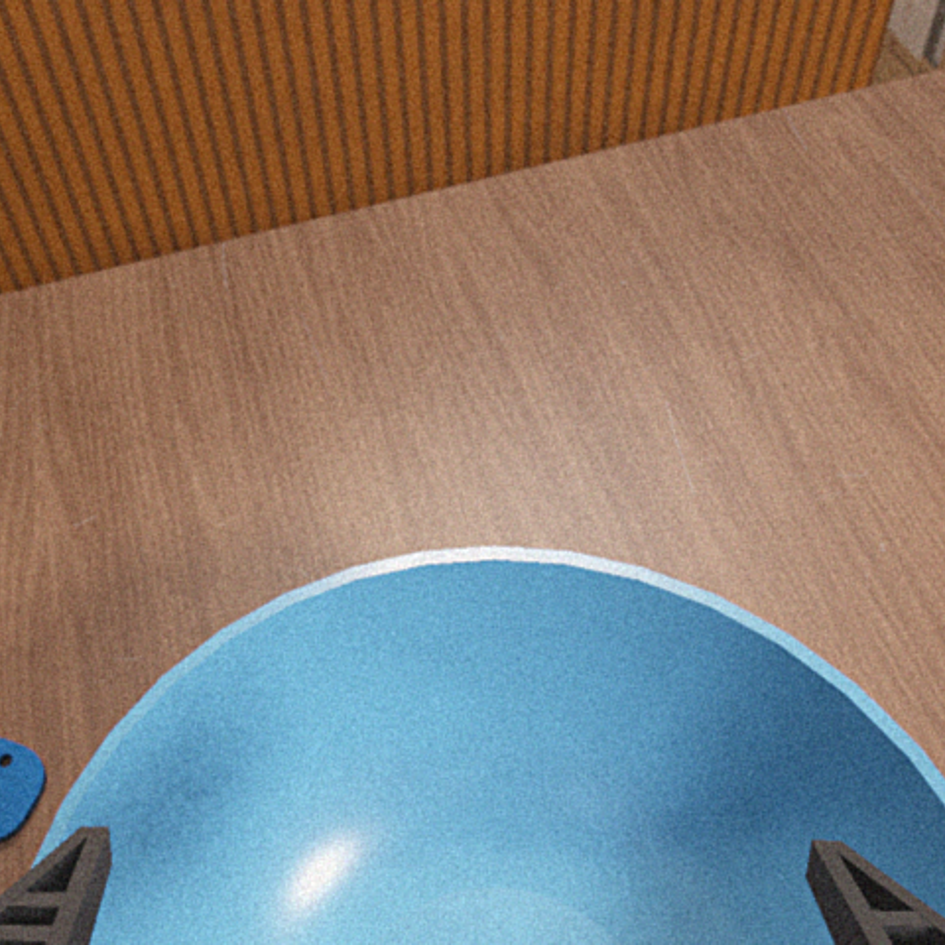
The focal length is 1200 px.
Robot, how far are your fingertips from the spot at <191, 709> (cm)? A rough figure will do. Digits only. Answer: 11
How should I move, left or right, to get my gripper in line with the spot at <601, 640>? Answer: right
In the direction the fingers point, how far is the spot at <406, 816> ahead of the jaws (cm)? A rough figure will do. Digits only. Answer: 11
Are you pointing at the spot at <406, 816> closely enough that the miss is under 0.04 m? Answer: nope
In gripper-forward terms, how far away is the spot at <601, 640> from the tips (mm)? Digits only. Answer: 111
